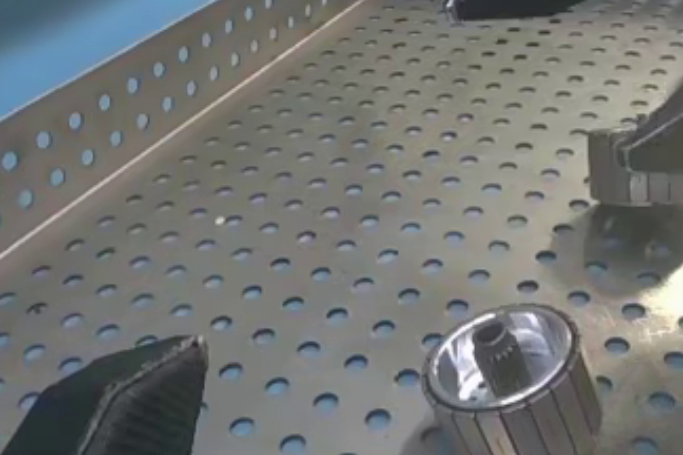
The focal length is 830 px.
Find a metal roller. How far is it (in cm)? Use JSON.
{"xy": [511, 392], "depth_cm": 18.0}
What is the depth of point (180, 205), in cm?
29.3
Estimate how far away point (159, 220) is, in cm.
28.7
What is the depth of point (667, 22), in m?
0.376
